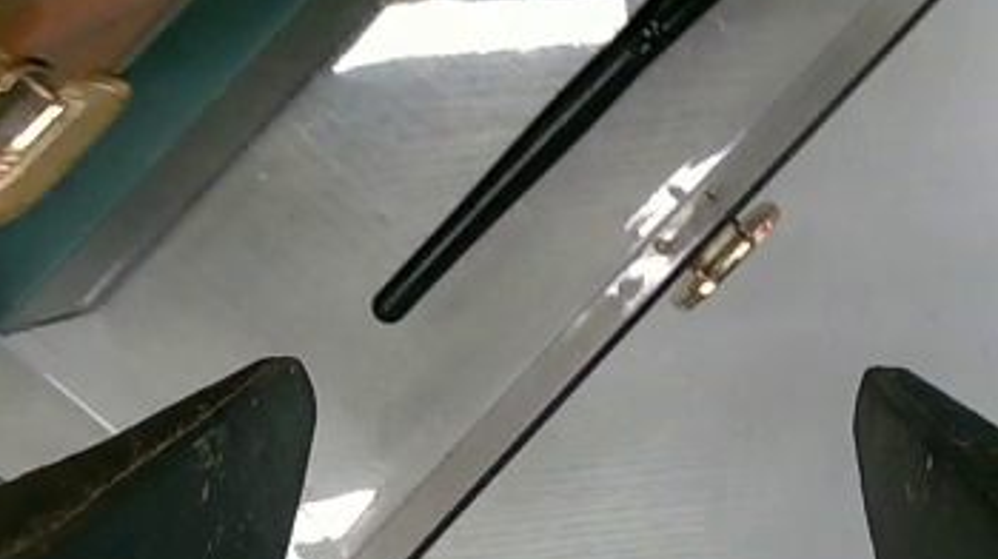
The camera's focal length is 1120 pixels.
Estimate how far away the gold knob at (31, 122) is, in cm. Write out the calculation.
Real size ≈ 2.4 cm
Edge pixels: (6, 70), (59, 180)
Apparent size = √((59 - 6)² + (180 - 70)²) = 122 px
Distance = focal length · real size / apparent size = 1120 · 2.4 / 122 = 22.0 cm
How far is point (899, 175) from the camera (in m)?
0.43
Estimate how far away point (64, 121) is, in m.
0.21
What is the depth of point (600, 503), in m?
0.42
